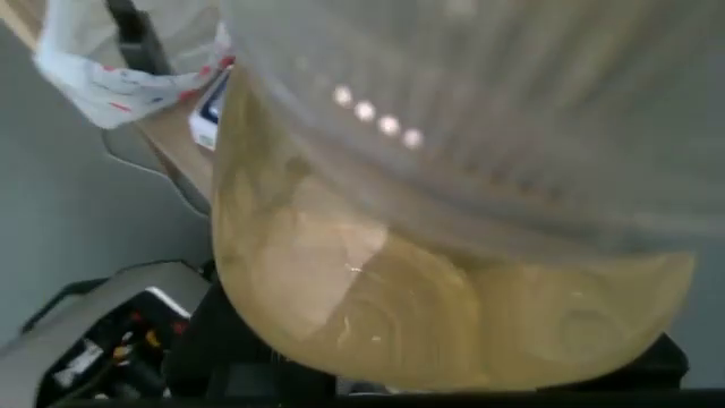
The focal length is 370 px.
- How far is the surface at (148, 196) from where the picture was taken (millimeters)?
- 1165 mm or so.
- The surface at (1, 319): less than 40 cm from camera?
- Nope
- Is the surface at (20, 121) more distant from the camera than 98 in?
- Nope
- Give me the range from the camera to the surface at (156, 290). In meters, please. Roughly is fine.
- The surface at (156, 290) sits about 0.92 m away.
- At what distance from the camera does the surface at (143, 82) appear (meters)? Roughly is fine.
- The depth is 0.48 m.
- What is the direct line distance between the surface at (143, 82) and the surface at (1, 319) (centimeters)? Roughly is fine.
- Looks like 93 cm.
